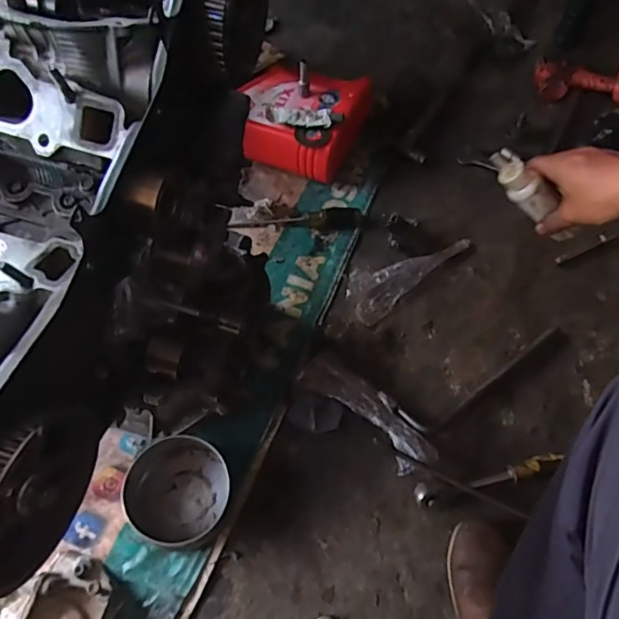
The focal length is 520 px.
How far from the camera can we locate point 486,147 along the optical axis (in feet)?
3.58

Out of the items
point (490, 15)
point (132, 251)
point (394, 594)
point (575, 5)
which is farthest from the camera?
point (490, 15)

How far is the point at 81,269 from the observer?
35.8cm

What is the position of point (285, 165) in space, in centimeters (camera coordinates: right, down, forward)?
(-4.6, -28.0, 100.9)

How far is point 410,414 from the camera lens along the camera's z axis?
2.722 feet

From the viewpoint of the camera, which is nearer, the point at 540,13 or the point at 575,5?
the point at 575,5

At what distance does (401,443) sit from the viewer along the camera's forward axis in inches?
30.57

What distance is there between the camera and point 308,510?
753 mm

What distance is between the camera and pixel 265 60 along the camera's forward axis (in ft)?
3.47

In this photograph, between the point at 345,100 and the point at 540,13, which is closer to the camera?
the point at 345,100

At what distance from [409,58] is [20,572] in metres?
1.23

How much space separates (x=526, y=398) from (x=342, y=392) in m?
0.30

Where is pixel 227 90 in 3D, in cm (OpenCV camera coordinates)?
(-8.4, -22.4, 52.8)

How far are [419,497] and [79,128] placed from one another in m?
0.62

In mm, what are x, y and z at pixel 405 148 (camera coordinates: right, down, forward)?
(193, -322, 1035)

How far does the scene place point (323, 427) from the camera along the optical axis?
2.645 ft

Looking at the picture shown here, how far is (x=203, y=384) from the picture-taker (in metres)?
0.72

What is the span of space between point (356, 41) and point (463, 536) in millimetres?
1045

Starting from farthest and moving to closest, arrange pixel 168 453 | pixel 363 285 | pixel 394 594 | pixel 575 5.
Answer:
1. pixel 575 5
2. pixel 363 285
3. pixel 168 453
4. pixel 394 594

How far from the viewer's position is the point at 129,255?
446 mm

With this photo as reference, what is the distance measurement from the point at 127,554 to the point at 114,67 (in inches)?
24.21

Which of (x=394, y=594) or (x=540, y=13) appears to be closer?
(x=394, y=594)

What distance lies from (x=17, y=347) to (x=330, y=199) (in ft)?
2.48
